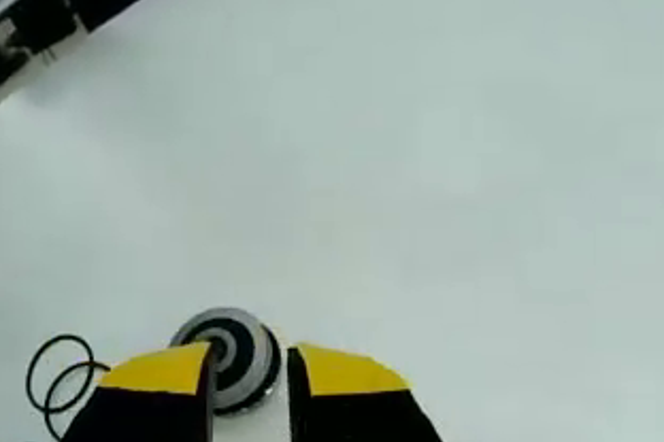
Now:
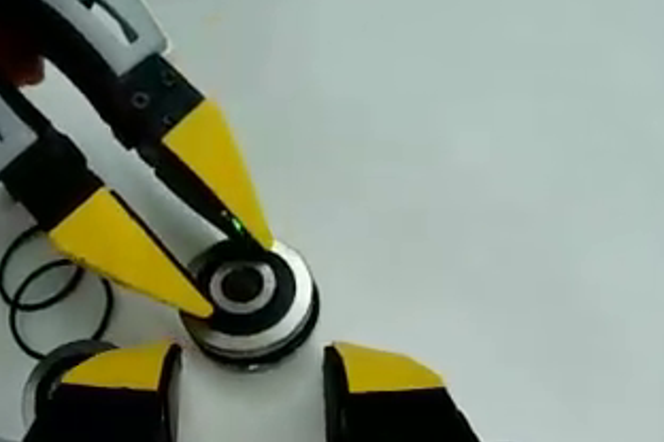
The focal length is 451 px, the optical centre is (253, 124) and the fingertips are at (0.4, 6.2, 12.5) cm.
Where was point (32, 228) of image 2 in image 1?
[48, 341]
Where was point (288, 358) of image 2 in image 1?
[259, 402]
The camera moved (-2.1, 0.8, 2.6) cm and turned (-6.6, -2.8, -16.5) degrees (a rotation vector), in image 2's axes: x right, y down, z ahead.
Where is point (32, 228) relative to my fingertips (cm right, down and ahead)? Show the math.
In image 1: (48, 341)
Lens distortion: too large to triangulate
Depth ~ 17.9 cm
Right of the camera ~ -9.8 cm
Down from the camera ~ 4.6 cm
From the fingertips = (right, down, depth) - fingertips = (-9.8, 4.6, 17.9) - (0.4, 6.2, 12.5) = (-10.2, -1.6, 5.4) cm
Between the fingers? no
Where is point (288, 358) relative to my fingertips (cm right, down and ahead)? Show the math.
In image 1: (259, 402)
Lens distortion: too large to triangulate
Depth ~ 12.5 cm
Right of the camera ~ 1.1 cm
Down from the camera ~ 7.2 cm
From the fingertips = (right, down, depth) - fingertips = (1.1, 7.2, 12.5) - (0.4, 6.2, 12.5) = (0.7, 1.0, 0.0) cm
Between the fingers? maybe
